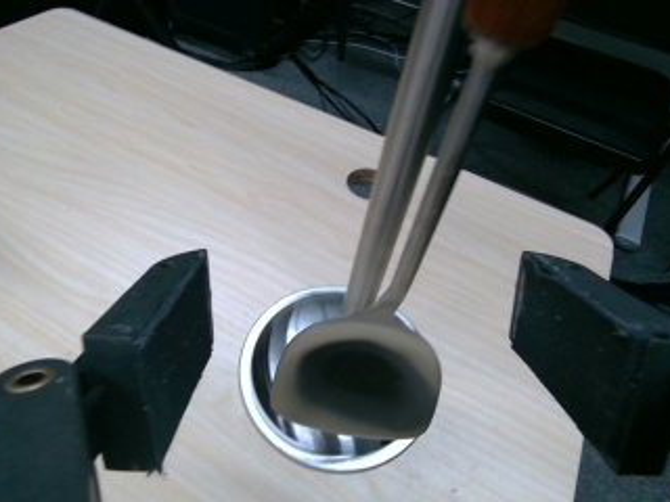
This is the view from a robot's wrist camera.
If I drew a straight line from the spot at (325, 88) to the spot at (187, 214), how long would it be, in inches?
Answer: ~52.5in.
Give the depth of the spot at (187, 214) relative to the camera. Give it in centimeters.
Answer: ~42.7cm.
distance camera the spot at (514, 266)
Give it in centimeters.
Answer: ~43.5cm.
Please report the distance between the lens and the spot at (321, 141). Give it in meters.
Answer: ~0.520m.
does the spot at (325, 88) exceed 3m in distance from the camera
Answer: No.
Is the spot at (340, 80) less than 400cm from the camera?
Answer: Yes.
